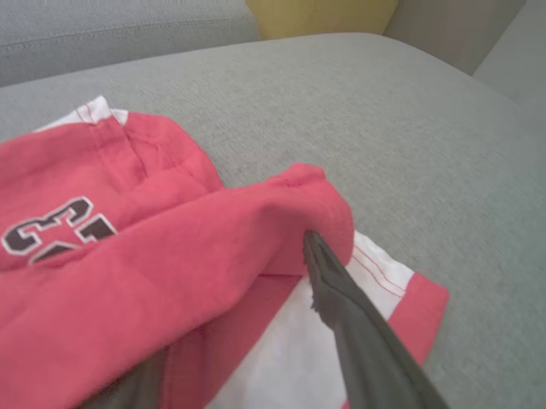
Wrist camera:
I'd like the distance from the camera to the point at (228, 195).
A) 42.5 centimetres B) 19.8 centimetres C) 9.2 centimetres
C
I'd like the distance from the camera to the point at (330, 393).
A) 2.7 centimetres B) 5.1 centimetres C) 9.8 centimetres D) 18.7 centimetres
C
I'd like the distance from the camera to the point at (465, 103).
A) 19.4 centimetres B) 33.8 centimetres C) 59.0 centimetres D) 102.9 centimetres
B
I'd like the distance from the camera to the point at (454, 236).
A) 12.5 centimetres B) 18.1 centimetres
B
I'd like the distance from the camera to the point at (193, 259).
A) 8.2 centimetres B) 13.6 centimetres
A
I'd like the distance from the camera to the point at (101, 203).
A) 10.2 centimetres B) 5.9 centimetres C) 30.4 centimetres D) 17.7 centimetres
A
